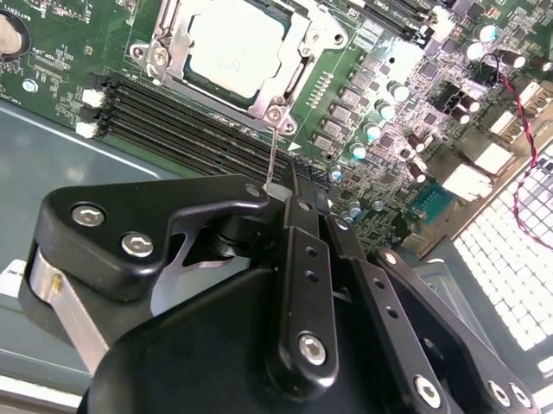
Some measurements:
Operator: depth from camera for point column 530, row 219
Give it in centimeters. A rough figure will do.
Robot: 17
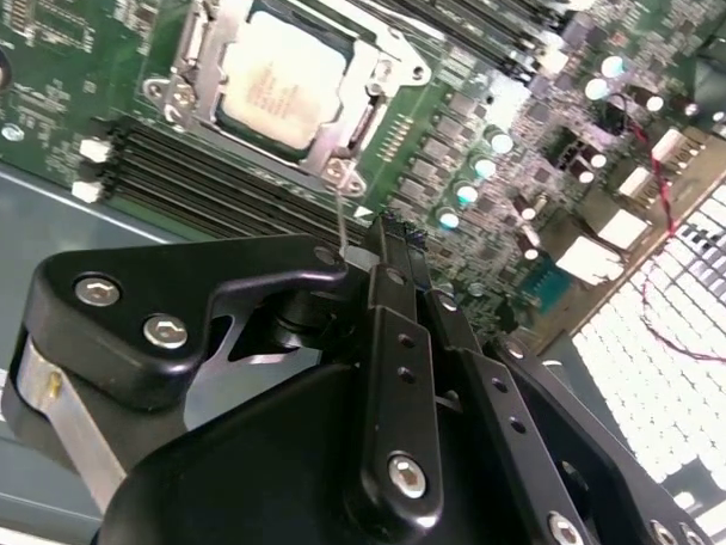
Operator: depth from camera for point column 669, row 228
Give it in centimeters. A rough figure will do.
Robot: 19
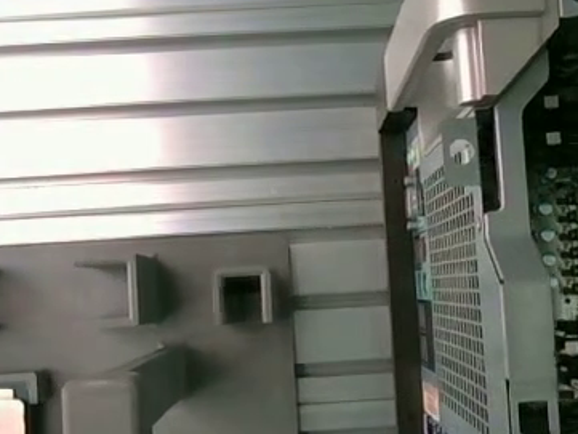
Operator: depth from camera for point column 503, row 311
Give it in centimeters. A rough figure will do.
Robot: 20
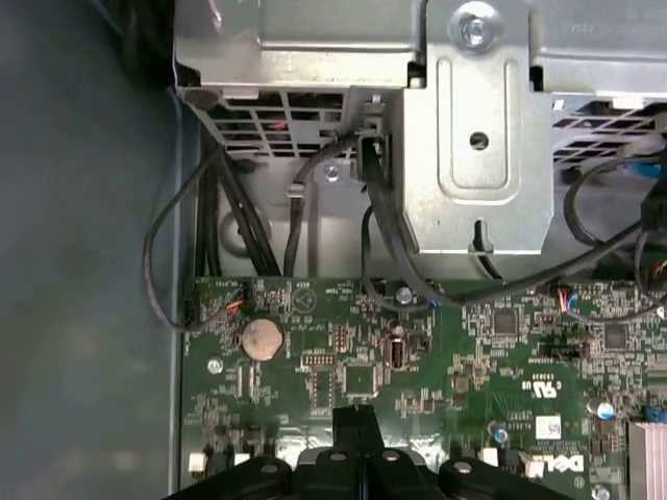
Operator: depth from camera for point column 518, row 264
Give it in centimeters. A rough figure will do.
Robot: 22
